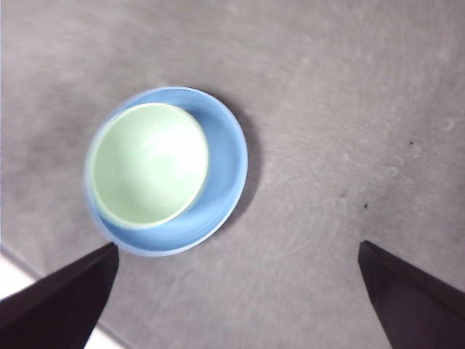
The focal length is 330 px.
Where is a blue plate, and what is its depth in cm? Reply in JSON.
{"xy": [179, 234], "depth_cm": 36.6}
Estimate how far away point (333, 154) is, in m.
0.36
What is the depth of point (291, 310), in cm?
32.9
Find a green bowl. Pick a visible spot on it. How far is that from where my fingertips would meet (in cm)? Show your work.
Where the fingertips would meet: at (240, 252), depth: about 12.3 cm
Green bowl: at (147, 169), depth: about 39.1 cm
Ahead = object depth - fingertip depth = 39.1 - 12.3 = 26.8 cm
Right of the fingertips: about -10.9 cm
Down from the fingertips: about -3.5 cm
Total distance = sqrt(ahead^2 + right^2 + down^2) = sqrt(26.8^2 + (-10.9)^2 + (-3.5)^2) = 29.1 cm
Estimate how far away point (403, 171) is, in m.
0.34
